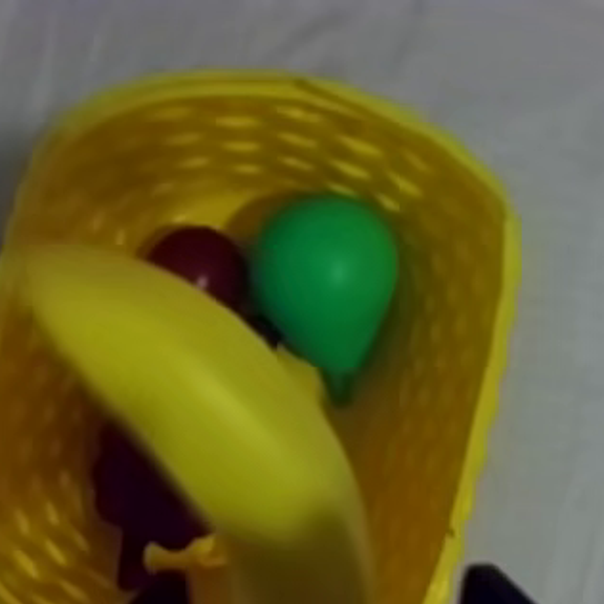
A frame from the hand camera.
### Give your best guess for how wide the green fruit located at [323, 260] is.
6.2 centimeters

